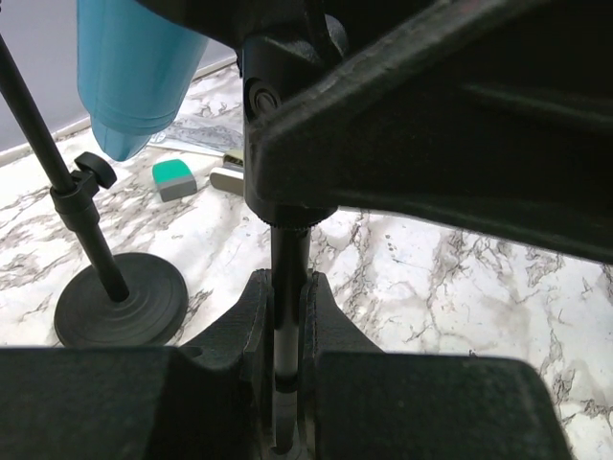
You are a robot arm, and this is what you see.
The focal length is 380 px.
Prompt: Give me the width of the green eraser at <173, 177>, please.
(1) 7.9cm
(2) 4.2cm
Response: (2)

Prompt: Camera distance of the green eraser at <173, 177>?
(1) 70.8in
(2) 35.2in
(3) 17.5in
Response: (3)

